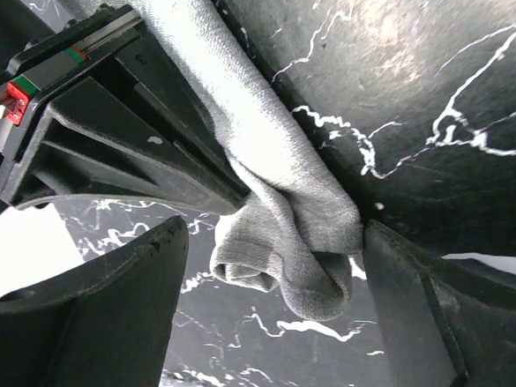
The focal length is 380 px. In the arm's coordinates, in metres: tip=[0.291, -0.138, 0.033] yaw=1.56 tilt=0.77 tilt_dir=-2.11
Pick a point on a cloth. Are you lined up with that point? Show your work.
Cloth: at (286, 241)
Going straight down, the gripper lands at: (278, 221)
Gap right in the picture ≈ 0.006 m
Gap up in the picture ≈ -0.005 m
Picture right, in the arm's axes = (cos(yaw), sin(yaw)) = (cos(1.56), sin(1.56)) = (0.011, 1.000)
Picture up, in the arm's axes = (-sin(yaw), cos(yaw)) = (-1.000, 0.011)
Move = gap right · picture right + gap up · picture up = 0.006 · (0.011, 1.000) + (-0.005) · (-1.000, 0.011) = (0.005, 0.006) m
New position = tip + move = (0.291, -0.138) + (0.005, 0.006) = (0.296, -0.132) m
Length of the move = √(0.005² + 0.006²) = 0.008 m
Lined up (within 0.02 m)? 0.008 < 0.02, so yes
